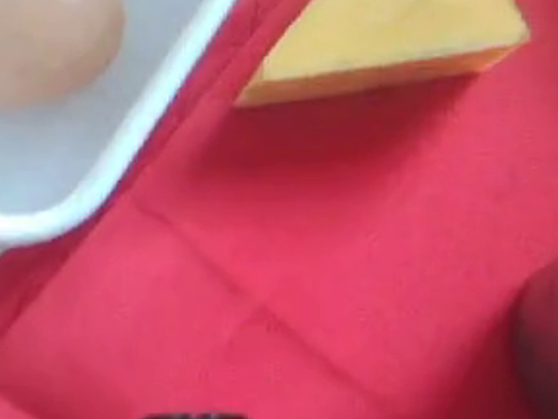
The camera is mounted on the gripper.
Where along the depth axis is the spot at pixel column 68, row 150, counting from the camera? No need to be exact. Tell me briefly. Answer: The spot at pixel column 68, row 150 sits 10 inches from the camera.
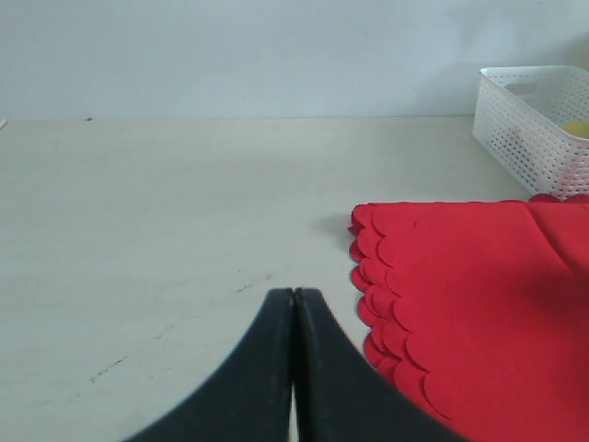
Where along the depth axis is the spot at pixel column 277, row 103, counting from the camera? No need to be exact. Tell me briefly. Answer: The spot at pixel column 277, row 103 sits 26 inches from the camera.
